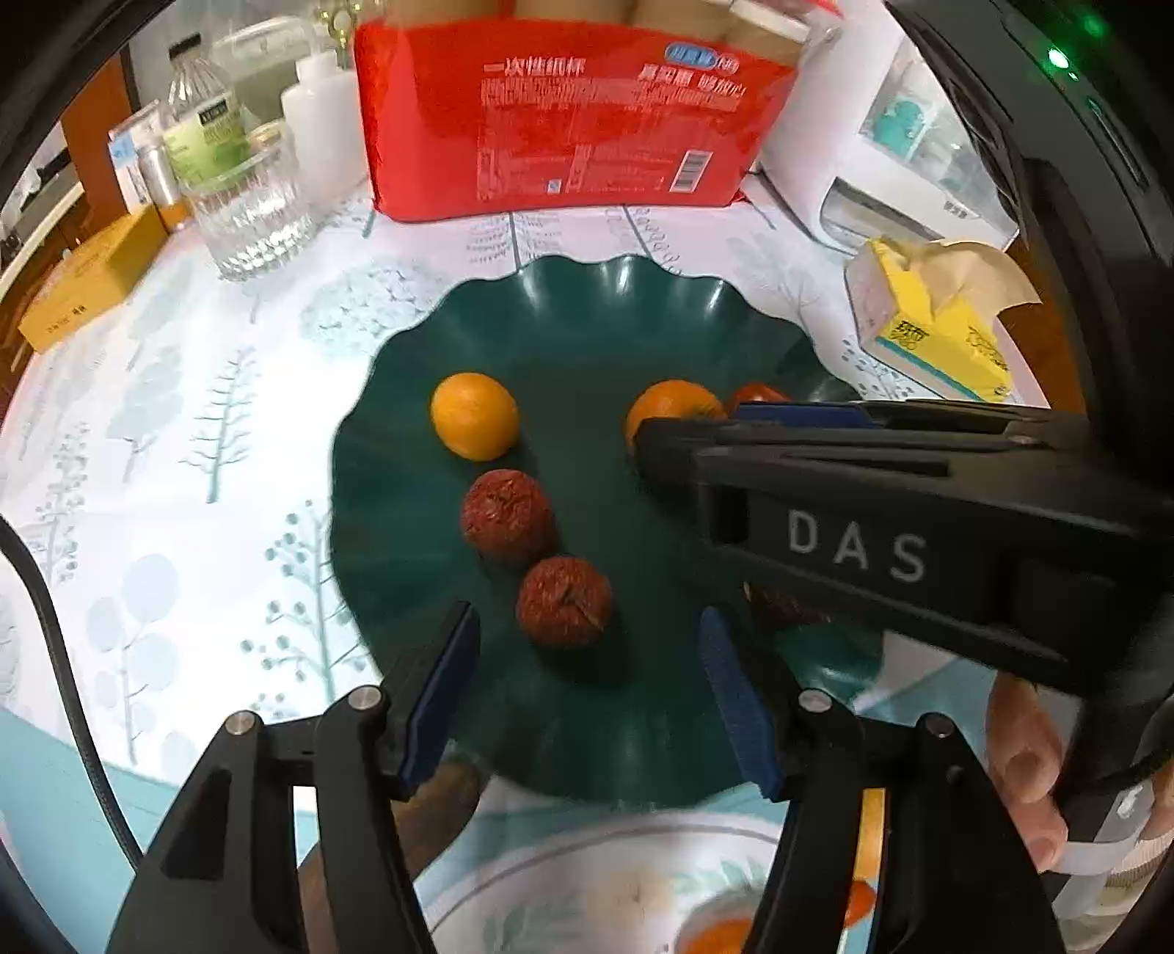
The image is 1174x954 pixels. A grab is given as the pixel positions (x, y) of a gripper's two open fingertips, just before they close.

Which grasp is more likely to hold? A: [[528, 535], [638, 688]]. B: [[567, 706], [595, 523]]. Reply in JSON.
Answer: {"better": "B", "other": "blocked"}

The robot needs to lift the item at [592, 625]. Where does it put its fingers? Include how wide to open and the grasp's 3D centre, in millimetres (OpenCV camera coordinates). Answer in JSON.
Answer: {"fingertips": [[481, 680], [623, 534]], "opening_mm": 73, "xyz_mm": [-10, 37, 152]}

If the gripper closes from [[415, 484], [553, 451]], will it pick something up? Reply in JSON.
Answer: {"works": false, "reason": "slips"}

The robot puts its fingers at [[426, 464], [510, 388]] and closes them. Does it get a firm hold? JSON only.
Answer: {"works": true}

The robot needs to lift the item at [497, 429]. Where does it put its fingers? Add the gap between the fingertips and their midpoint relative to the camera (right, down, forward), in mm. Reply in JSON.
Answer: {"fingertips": [[409, 440], [544, 420]], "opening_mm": 55, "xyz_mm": [-42, -27, 173]}

